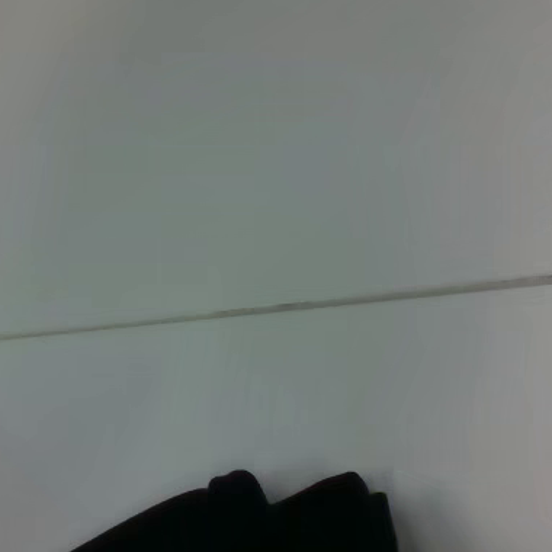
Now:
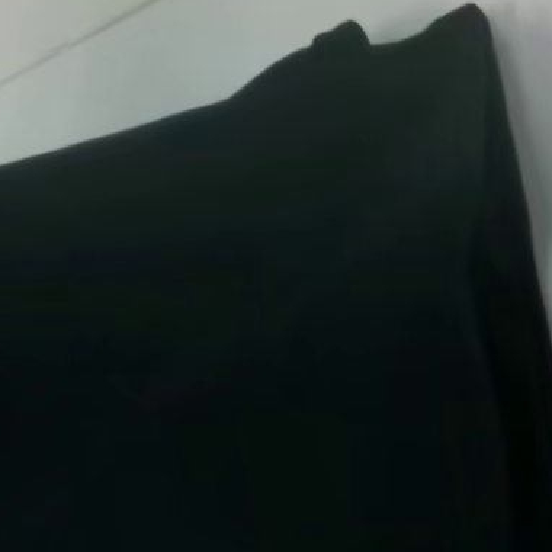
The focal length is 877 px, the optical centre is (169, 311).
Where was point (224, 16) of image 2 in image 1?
[194, 367]
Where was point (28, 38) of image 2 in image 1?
out of view
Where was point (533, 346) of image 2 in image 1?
out of view
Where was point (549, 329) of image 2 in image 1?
out of view
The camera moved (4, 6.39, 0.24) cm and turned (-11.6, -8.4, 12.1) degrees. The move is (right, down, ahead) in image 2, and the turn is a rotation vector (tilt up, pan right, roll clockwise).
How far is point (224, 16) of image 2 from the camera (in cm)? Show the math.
In image 1: (194, 367)
Lens distortion: small
Corrected for the turn = (194, 367) rotated by (11.6, 8.4, -12.1) degrees = (317, 169)
Shift in y = 169 - 16 = 153 px
Pixels from centre = 169 - 311 = -142 px
Depth = (focal length * move down - pixels from centre * move ahead) / shift = (877 * 6.39 - (-142) * 0.24) / 153 = (5604.03 - (-34.08)) / 153 = 5638.11 / 153 = 36.9 cm
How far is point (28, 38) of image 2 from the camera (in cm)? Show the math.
In image 1: out of view, so can't triangulate
Depth ~ 49.8 cm
